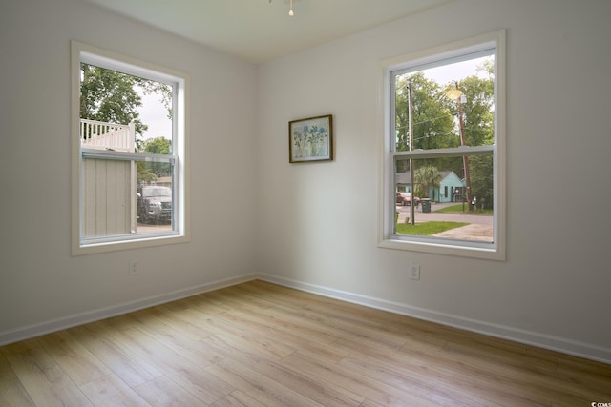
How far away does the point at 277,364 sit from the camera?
217 cm

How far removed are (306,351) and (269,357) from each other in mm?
263

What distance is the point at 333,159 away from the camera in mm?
3508

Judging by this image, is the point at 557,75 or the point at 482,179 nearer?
the point at 557,75

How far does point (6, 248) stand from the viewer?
244 centimetres

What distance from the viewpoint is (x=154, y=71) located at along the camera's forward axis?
3242mm

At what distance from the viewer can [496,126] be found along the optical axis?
258cm

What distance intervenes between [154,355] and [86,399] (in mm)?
510

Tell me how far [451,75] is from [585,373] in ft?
7.56

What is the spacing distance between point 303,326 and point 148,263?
159 cm

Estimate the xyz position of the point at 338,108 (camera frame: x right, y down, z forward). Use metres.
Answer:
(0.33, -0.95, 3.46)

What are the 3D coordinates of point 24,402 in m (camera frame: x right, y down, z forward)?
(-1.44, 1.02, 1.77)

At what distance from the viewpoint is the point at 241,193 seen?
406cm

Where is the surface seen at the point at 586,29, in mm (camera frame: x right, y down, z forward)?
(1826, -1135, 2246)

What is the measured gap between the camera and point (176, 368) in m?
2.12

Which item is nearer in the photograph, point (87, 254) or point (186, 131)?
point (87, 254)

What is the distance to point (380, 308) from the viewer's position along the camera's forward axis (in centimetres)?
318

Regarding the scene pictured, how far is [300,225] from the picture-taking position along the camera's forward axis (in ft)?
12.5

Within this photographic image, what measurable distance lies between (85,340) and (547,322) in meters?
3.27

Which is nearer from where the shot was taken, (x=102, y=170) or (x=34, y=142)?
(x=34, y=142)

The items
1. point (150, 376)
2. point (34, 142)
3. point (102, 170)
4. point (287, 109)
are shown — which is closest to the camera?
point (150, 376)

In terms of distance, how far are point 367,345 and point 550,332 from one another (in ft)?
4.15

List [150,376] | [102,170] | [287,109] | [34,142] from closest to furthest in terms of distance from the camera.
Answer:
[150,376]
[34,142]
[102,170]
[287,109]
